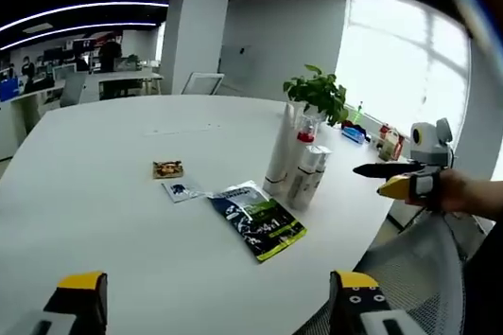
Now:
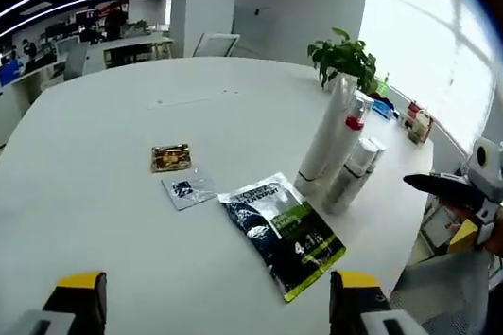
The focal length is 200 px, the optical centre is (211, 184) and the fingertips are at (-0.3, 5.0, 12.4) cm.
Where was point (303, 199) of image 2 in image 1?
[270, 197]
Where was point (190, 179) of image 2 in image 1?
[183, 183]
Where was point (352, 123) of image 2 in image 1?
[303, 137]
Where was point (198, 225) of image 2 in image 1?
[189, 214]
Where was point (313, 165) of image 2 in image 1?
[275, 170]
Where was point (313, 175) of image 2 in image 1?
[276, 178]
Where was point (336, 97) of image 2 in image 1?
[285, 118]
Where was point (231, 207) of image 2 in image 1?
[215, 201]
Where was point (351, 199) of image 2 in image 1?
[309, 196]
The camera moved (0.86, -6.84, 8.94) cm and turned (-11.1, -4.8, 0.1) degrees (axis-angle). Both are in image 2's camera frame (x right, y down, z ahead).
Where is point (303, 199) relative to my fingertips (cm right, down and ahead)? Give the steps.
Match in image 1: (270, 197)
Lens distortion: small
Without the rotation = (270, 197) rotated by (11.1, 4.8, -0.1) degrees = (289, 158)
Parallax in y = 158 - 199 = -41 px
Pixels from centre = 158 - 184 = -26 px
Depth = (focal length · move down - pixels from centre · move ahead) / parallax = (200 · (-6.84) - (-26) · 8.94) / (-41) = (-1368 - (-232.44)) / (-41) = -1135.56 / (-41) = 27.7 cm
Right of the camera ≈ 13.7 cm
Down from the camera ≈ 2.3 cm
From the fingertips = (right, down, depth) - fingertips = (13.7, 2.3, 27.7) - (-0.3, 5.0, 12.4) = (14.0, -2.7, 15.3) cm
Would the fingertips close on that exact spot? no
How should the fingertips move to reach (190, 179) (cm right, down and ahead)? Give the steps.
Match in image 1: (183, 183)
Lens distortion: small
Without the rotation = (183, 183) rotated by (11.1, 4.8, -0.1) degrees = (200, 144)
Parallax in y = 144 - 179 = -35 px
Pixels from centre = 144 - 184 = -40 px
Depth = (focal length · move down - pixels from centre · move ahead) / parallax = (200 · (-6.84) - (-40) · 8.94) / (-35) = (-1368 - (-357.6)) / (-35) = -1010.4 / (-35) = 28.9 cm
Right of the camera = (x - centre x) · depth / focal length = (190 - 211) · 28.9 / 200 = -3.0 cm
Down from the camera = (y - centre y) · depth / focal length = (179 - 184) · 28.9 / 200 = -0.7 cm
From the fingertips = (right, down, depth) - fingertips = (-3.0, -0.7, 28.9) - (-0.3, 5.0, 12.4) = (-2.7, -5.7, 16.5) cm
Would the fingertips close on that exact spot? no
